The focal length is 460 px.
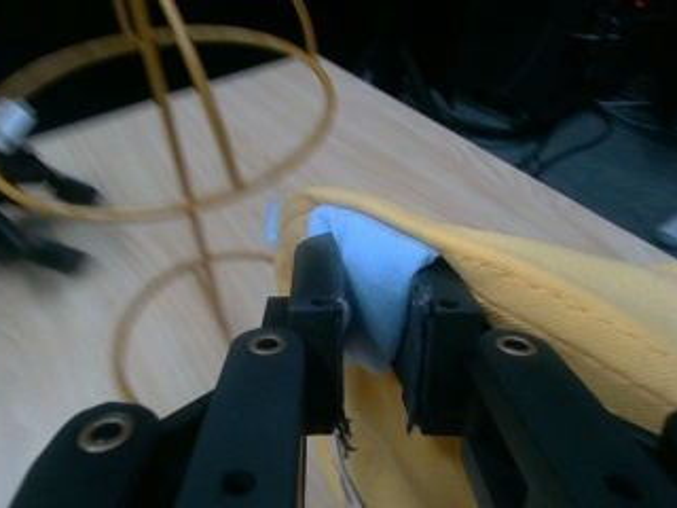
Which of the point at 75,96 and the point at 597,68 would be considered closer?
the point at 75,96

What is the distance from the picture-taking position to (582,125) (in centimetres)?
167.8

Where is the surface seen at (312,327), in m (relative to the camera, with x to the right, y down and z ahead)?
(-0.004, 0.012, 0.077)

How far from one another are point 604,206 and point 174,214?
1.328 m

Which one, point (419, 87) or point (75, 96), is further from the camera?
point (419, 87)

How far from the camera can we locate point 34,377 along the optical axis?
12.15 inches

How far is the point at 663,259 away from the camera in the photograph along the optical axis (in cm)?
39.1

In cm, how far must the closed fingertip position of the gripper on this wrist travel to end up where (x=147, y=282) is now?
30.7

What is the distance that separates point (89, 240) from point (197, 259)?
108 millimetres

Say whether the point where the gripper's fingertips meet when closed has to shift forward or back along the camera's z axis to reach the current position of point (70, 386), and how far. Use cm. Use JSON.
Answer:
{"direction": "forward", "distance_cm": 19.1}

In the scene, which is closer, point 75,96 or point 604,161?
point 75,96

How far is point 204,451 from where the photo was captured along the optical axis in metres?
0.051

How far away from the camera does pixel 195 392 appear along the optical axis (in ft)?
0.994

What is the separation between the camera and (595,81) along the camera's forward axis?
1.689 m

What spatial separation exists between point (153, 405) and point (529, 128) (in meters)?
1.678

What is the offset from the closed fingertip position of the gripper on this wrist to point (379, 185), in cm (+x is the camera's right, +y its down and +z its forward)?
(3.7, -7.5, 35.0)

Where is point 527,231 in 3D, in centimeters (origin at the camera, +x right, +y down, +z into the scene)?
(16.7, -2.0, 41.4)

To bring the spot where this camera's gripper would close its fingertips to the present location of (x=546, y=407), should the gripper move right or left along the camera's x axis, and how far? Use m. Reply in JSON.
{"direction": "right", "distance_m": 0.023}

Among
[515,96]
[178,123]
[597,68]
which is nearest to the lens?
[178,123]

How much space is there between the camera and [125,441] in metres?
0.055

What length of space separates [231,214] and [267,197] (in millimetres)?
40

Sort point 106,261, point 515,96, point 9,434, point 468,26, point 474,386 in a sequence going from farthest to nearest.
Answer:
point 515,96
point 468,26
point 106,261
point 9,434
point 474,386

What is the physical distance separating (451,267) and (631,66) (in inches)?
80.76

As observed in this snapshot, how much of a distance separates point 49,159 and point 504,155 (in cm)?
138.3

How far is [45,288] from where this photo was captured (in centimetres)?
36.4

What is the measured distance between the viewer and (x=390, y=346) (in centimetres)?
9.4

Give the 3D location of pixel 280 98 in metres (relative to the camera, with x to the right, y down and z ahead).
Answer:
(-0.076, -0.201, 0.591)
